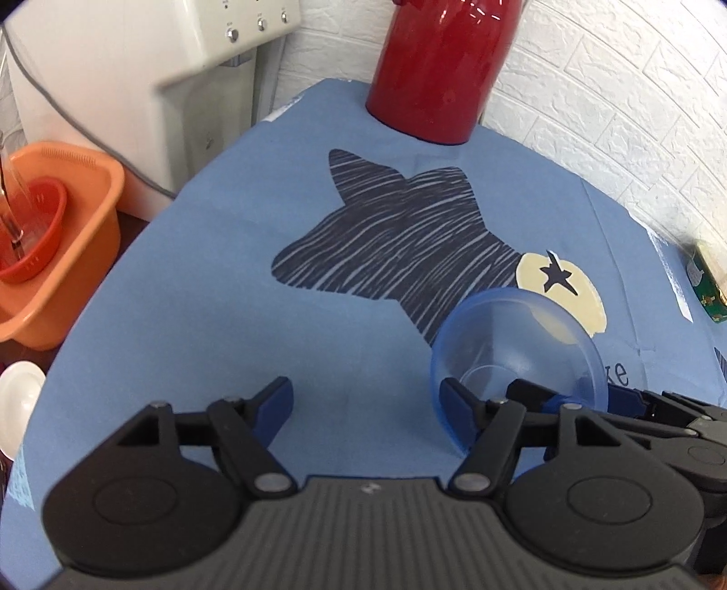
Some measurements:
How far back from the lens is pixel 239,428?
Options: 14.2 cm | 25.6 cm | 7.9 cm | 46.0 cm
7.9 cm
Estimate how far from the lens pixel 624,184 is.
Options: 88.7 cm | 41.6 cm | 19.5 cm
41.6 cm
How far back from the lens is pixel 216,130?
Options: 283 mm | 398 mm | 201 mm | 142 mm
398 mm
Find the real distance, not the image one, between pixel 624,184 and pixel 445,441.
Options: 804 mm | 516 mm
516 mm
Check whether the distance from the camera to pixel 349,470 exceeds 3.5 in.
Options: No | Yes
Yes
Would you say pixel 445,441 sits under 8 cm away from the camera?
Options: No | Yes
No
